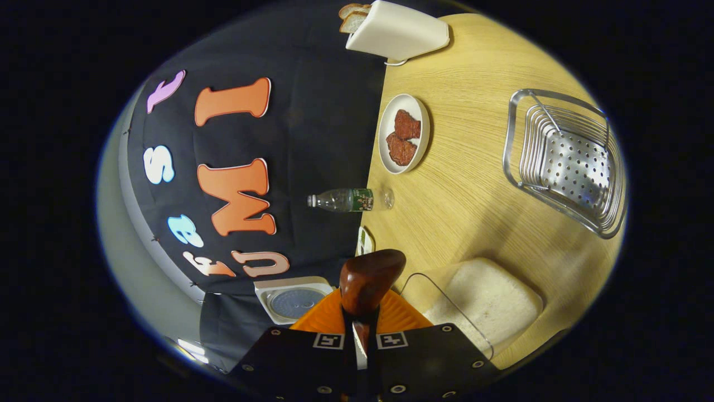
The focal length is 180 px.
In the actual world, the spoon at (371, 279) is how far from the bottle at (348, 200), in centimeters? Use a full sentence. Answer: Measured in 3D, the distance from the spoon at (371, 279) to the bottle at (348, 200) is 35.9cm.
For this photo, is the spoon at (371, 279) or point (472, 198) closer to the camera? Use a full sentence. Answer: Looking at the spoon at (371, 279) and point (472, 198), the camera sits closer to the spoon at (371, 279).
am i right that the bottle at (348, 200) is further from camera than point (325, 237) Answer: no
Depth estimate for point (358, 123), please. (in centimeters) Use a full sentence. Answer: In this image, the depth of point (358, 123) is roughly 58.0cm.
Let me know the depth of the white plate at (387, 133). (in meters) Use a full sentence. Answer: The white plate at (387, 133) appears at a camera distance of 0.436m.
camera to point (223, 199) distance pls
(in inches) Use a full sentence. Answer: Point (223, 199) appears at a camera distance of 23.0in.
